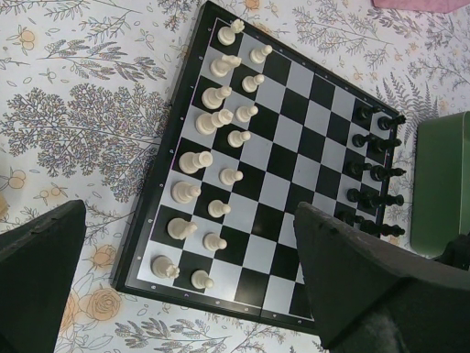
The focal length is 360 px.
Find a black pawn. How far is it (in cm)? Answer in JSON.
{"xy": [387, 123], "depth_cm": 42.3}
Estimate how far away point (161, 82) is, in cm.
33.6
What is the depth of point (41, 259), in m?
0.112
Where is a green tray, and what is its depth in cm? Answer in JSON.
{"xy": [448, 204], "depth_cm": 41.9}
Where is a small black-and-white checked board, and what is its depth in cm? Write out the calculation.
Position in the image: (293, 159)
Edges: (225, 314), (309, 61)
Apparent span = √((309 − 225)² + (314 − 61)²) = 267 px
Physical span ≈ 27.7 cm
Depth = focal length × physical span / apparent span = 360 × 27.7 / 267 = 37.3 cm
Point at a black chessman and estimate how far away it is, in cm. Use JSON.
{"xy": [378, 145], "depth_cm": 41.6}
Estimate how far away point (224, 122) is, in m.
0.294
